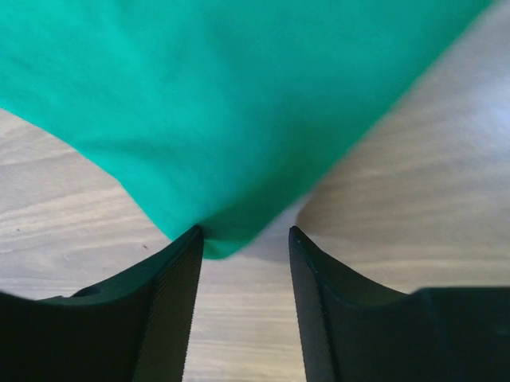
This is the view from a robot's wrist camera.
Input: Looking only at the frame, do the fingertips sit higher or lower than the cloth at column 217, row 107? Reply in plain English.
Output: In the frame, the fingertips appear lower than the cloth at column 217, row 107.
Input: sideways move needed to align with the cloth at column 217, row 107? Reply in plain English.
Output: 0.011 m left, approximately.
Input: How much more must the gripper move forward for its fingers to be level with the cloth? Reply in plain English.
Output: Approx. 0.030 m.
